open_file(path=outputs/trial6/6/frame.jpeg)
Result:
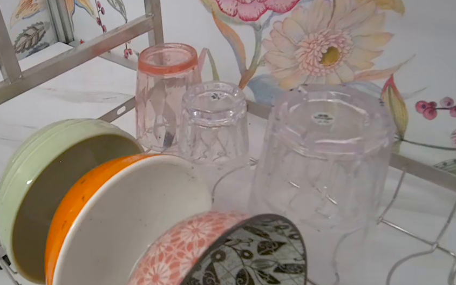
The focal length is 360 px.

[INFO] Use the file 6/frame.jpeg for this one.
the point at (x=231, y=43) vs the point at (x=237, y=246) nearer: The point at (x=237, y=246).
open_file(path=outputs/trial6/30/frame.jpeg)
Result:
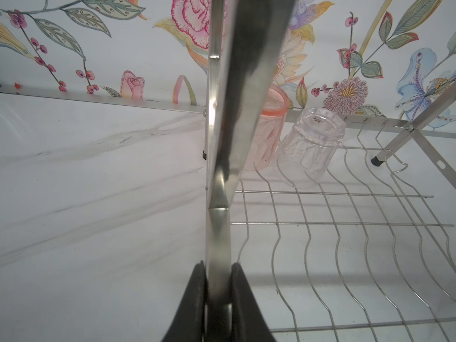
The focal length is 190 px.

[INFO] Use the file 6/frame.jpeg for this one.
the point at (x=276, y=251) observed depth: 0.210m.
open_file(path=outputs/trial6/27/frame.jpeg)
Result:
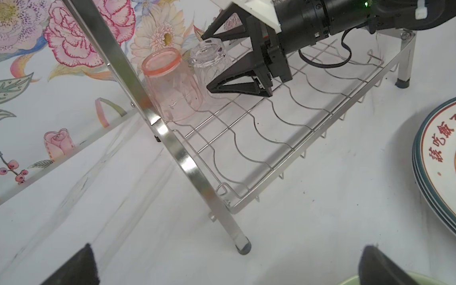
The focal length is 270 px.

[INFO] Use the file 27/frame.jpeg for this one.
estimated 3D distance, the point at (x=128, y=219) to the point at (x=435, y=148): 0.379m.
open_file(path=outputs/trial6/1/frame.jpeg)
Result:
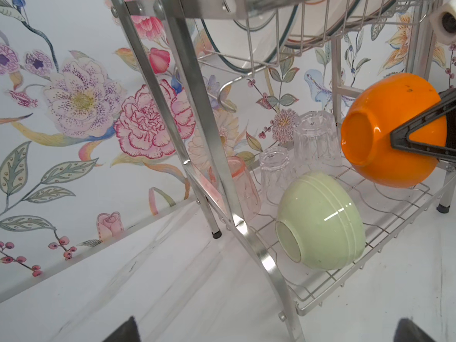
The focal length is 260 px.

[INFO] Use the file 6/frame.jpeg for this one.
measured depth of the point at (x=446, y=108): 0.434m.
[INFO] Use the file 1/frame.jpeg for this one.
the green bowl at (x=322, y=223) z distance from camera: 0.255m.
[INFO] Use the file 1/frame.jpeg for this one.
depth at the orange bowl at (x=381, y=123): 0.234m.
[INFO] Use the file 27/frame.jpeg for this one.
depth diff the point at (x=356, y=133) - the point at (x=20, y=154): -0.136m.
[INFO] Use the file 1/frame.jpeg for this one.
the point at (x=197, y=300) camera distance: 0.381m.
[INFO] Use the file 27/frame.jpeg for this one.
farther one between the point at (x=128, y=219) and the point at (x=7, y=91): The point at (x=7, y=91).
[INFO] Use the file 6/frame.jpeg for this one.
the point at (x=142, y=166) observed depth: 0.184m.
